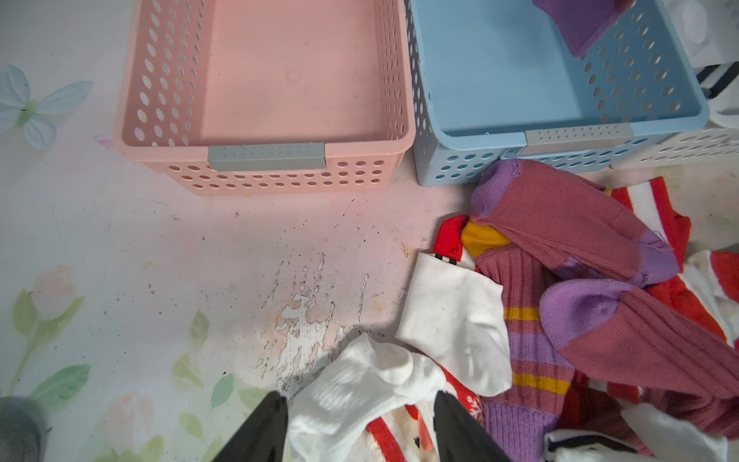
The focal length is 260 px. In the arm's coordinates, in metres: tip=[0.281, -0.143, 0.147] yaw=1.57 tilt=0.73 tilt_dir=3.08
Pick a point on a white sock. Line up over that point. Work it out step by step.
White sock: at (360, 384)
Going straight down, the gripper lands at: (353, 353)
Error right in the image ≈ 0.006 m
Error up in the image ≈ -0.019 m
Image right, in the arm's axes = (cos(yaw), sin(yaw)) = (cos(1.57), sin(1.57)) = (0.001, 1.000)
Image up, in the arm's axes = (-sin(yaw), cos(yaw)) = (-1.000, 0.001)
Move = error right · image right + error up · image up = 0.006 · (0.001, 1.000) + (-0.019) · (-1.000, 0.001) = (0.019, 0.006) m
Goal = tip + move = (0.281, -0.143) + (0.019, 0.006) = (0.300, -0.137) m
Distance to move = √(0.019² + 0.006²) = 0.01992 m
Lined up already (within 0.02 m)? 0.01992 < 0.02, so yes
